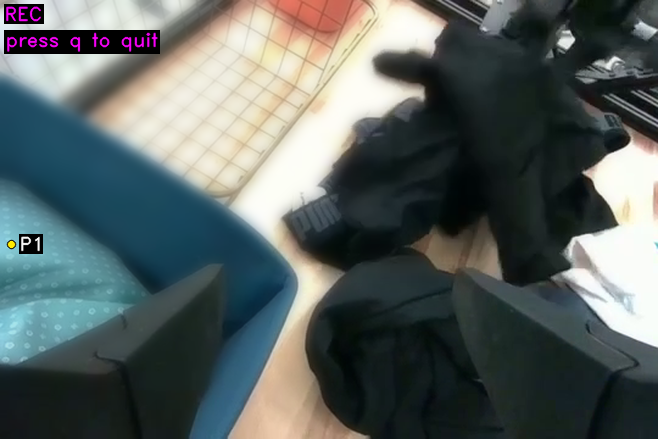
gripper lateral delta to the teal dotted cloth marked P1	Left by 19.3 centimeters
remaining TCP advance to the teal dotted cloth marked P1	12.7 centimeters
